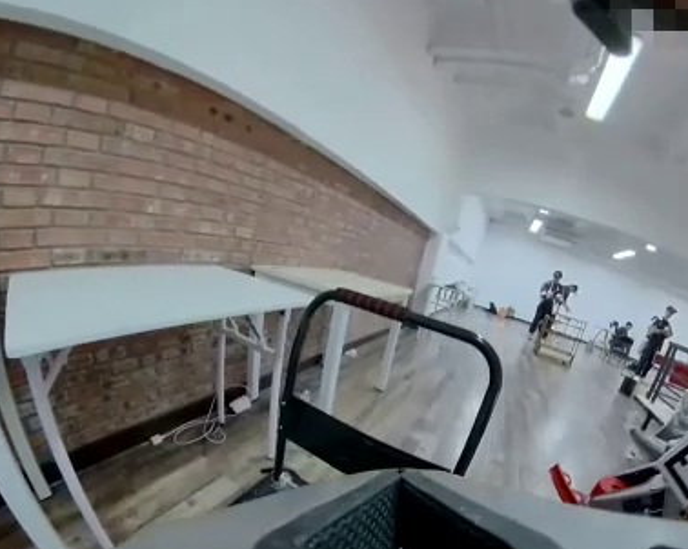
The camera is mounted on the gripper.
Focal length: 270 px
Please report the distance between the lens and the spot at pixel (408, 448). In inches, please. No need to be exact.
around 48 in

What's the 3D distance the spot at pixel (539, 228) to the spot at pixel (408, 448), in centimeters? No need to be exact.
around 516 cm

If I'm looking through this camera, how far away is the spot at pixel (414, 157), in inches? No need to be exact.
around 93 in

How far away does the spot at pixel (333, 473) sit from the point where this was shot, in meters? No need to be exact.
around 0.98 m

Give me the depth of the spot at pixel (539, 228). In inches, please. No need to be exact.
around 181 in

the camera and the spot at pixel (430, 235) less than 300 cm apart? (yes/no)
no

